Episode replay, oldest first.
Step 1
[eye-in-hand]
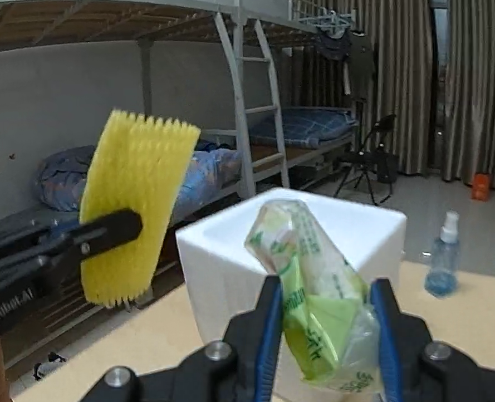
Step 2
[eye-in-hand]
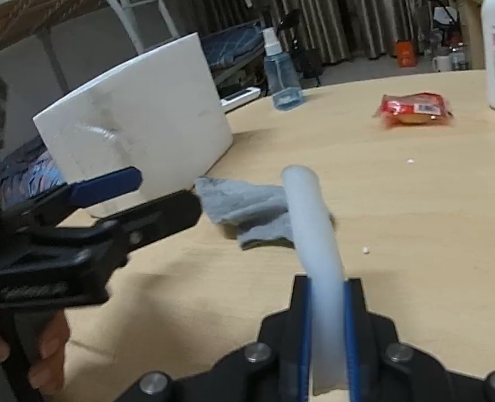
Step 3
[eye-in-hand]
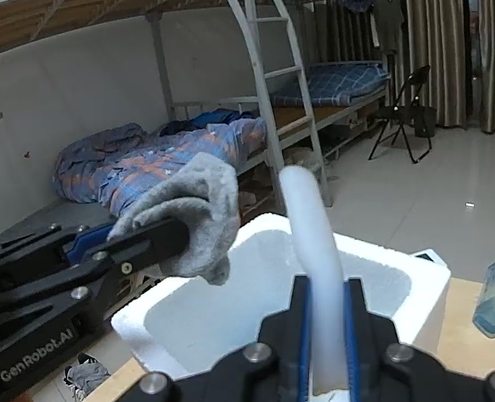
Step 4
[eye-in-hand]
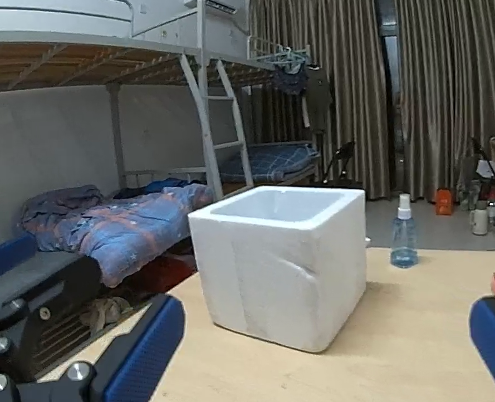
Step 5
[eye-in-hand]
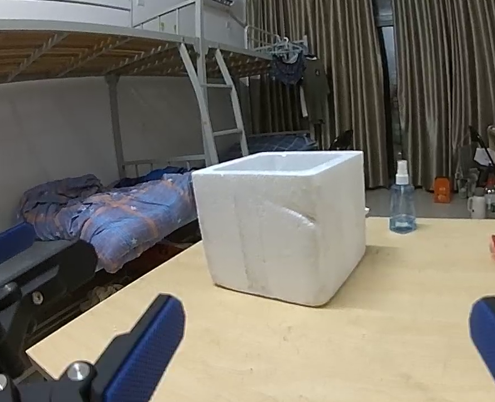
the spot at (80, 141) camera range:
237cm.
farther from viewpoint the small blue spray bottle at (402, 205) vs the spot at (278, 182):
The small blue spray bottle at (402, 205).
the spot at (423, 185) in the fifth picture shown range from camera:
339cm.
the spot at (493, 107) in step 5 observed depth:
280cm.
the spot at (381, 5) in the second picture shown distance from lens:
286cm.
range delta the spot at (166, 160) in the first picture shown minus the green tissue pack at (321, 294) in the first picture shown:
8cm.
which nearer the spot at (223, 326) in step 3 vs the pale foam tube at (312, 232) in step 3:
The pale foam tube at (312, 232) in step 3.
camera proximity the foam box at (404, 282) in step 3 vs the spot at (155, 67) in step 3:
The foam box at (404, 282) in step 3.
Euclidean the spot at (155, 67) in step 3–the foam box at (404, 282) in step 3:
255cm.
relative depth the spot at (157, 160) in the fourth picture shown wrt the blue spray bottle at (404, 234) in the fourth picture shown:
251cm.
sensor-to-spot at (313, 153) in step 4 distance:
371cm.
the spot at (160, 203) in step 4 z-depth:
170cm.
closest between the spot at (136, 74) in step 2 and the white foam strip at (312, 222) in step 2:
The white foam strip at (312, 222) in step 2.
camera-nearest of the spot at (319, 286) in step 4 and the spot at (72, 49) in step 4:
The spot at (319, 286) in step 4.
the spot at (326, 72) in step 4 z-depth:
367cm.
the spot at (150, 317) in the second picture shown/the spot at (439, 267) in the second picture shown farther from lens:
The spot at (150, 317) in the second picture shown.
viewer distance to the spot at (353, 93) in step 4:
358cm.
